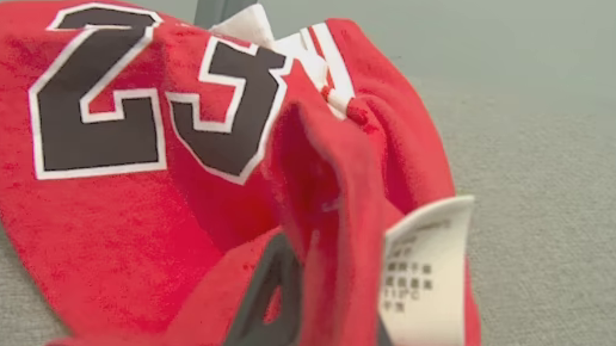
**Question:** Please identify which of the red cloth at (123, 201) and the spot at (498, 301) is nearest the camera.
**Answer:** the red cloth at (123, 201)

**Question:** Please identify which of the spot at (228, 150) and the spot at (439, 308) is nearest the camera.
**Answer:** the spot at (439, 308)

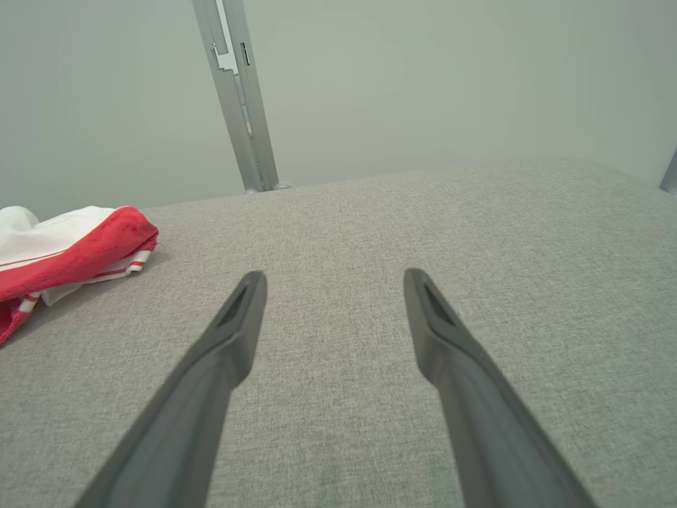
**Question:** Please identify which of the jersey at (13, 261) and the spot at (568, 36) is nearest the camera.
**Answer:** the jersey at (13, 261)

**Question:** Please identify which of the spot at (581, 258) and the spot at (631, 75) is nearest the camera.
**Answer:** the spot at (581, 258)

